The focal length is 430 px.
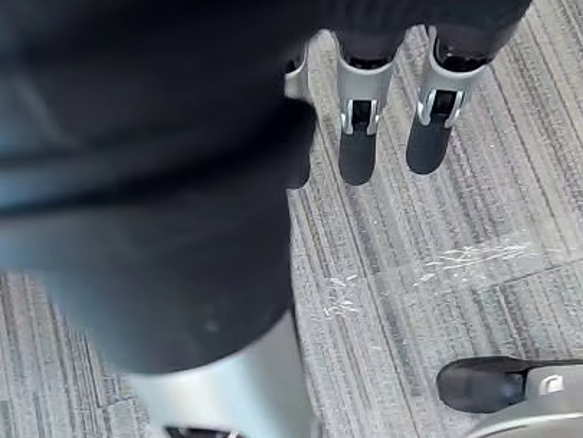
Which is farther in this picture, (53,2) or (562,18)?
(562,18)

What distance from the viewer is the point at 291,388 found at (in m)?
0.067

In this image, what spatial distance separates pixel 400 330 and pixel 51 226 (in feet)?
1.846

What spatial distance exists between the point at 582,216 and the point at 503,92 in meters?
0.192

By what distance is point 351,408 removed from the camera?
22.10 inches

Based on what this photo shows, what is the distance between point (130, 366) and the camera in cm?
6.0

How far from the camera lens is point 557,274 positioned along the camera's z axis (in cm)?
51.4

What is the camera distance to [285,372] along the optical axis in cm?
6.5

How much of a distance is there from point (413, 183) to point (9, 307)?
759 mm

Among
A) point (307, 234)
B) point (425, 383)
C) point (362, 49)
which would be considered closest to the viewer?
point (362, 49)

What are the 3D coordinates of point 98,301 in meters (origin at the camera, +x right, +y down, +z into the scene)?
(-0.023, 0.010, 0.053)

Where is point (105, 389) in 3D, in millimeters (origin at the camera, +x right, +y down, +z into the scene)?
(-306, 282, 702)

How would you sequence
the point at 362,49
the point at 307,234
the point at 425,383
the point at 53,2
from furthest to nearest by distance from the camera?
the point at 307,234, the point at 425,383, the point at 362,49, the point at 53,2

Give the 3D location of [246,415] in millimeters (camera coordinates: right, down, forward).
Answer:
(-7, 30, 63)

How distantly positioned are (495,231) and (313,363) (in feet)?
0.994

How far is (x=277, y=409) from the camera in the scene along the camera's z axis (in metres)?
0.065

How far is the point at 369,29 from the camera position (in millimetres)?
75

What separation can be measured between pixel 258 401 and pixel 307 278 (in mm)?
569

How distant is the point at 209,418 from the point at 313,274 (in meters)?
0.569

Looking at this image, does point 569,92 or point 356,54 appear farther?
point 569,92

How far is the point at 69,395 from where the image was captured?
72.6 cm

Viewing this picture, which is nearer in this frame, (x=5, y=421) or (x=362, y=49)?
(x=362, y=49)

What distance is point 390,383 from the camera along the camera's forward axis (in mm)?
551
